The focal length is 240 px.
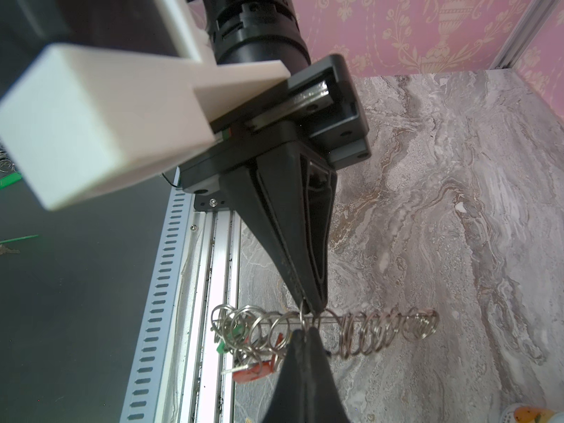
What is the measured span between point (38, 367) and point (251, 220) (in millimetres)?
405

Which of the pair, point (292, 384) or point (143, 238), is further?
point (143, 238)

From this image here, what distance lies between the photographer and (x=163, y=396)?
31.0cm

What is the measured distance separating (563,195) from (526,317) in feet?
0.828

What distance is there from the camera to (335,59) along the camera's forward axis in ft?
0.323

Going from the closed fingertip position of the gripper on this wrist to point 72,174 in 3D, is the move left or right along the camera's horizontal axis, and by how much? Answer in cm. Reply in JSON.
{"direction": "left", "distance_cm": 4.7}

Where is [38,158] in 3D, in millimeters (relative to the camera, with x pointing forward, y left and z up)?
(49, 45, 9)

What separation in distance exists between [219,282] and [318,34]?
1.906 feet

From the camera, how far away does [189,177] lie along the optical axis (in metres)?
0.135

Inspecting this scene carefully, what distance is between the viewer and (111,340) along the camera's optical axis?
1.134 ft

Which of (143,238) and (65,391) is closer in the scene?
(65,391)

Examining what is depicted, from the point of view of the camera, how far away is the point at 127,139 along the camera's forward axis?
0.146ft

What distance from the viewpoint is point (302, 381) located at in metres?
0.068

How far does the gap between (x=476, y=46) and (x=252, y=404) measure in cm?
90.5

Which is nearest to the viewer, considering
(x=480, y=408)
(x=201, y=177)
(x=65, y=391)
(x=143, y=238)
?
(x=201, y=177)

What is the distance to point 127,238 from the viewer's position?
418mm

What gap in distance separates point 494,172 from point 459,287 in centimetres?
24.7

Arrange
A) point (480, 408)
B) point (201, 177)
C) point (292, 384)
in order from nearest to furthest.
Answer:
point (292, 384), point (201, 177), point (480, 408)

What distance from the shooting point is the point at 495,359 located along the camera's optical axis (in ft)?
0.945

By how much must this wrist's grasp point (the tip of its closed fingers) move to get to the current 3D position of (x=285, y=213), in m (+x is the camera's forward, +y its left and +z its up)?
(0.020, 0.006, 0.047)

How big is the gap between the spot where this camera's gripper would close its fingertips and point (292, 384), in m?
0.028

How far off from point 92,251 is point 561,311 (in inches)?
27.88

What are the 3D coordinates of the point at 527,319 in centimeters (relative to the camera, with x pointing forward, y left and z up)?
(30.5, -34.5, -14.2)

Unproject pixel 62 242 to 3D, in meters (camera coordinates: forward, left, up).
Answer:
(0.422, 0.351, -0.046)

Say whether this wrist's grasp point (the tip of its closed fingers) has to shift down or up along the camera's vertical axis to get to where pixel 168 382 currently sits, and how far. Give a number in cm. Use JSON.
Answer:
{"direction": "down", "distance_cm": 15.1}

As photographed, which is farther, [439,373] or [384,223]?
[384,223]

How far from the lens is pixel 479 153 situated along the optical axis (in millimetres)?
446
